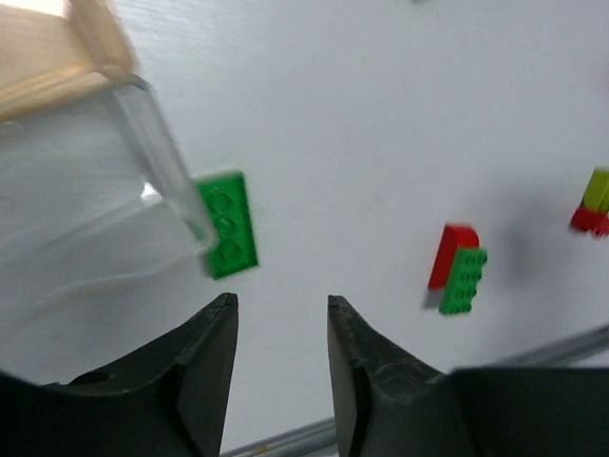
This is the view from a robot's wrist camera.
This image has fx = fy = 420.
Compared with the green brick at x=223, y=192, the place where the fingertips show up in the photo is lower.
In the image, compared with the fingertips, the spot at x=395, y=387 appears lower.
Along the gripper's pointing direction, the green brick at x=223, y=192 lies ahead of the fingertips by 0.11 meters.
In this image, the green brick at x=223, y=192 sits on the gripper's left.
